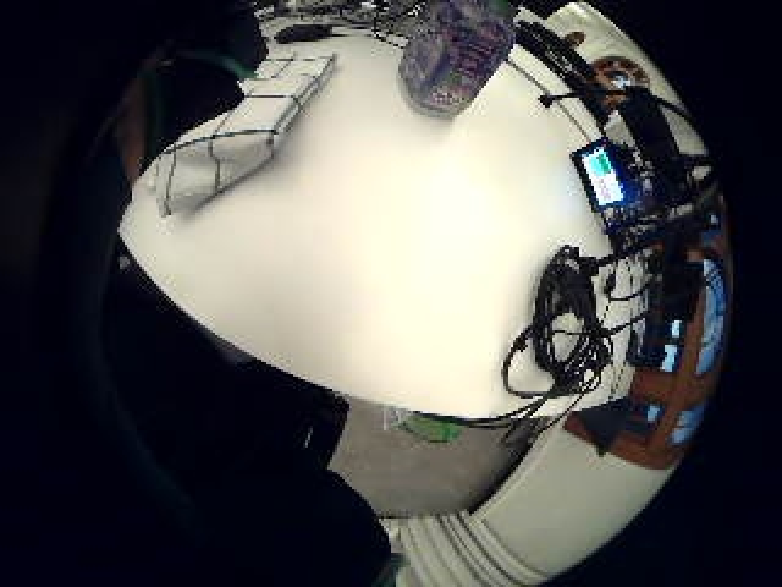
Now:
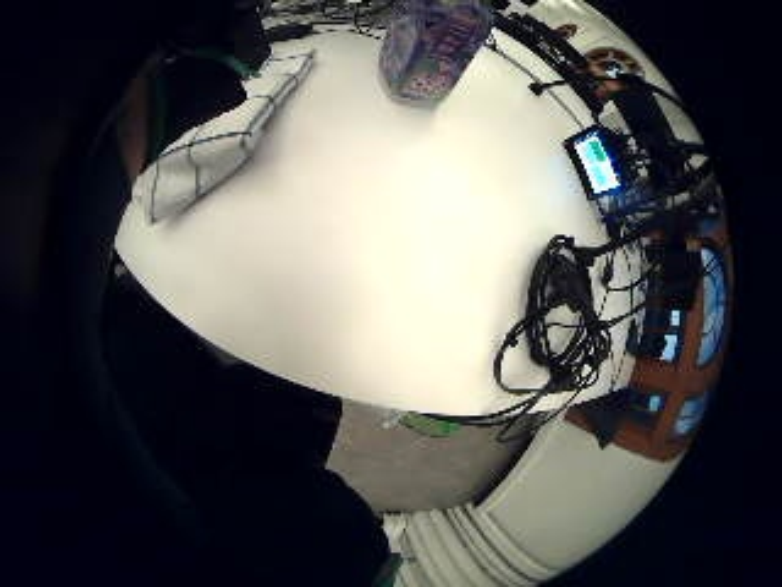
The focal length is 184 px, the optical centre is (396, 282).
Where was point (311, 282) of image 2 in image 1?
[330, 283]
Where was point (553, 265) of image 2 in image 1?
[560, 274]
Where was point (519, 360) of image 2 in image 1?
[526, 364]
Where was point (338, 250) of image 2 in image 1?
[358, 253]
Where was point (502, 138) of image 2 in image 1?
[513, 149]
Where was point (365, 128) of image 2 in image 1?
[384, 134]
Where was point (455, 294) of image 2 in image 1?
[468, 299]
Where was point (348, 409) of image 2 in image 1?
[351, 412]
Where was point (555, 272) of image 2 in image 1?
[562, 281]
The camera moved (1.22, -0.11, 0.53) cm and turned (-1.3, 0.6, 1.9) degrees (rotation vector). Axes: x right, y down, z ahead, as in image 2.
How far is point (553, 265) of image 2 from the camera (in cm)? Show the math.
Match in image 1: (560, 274)
Lens distortion: too large to triangulate
Depth ~ 16.6 cm
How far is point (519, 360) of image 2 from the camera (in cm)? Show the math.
Match in image 1: (526, 364)
Lens distortion: too large to triangulate
Depth ~ 17.6 cm
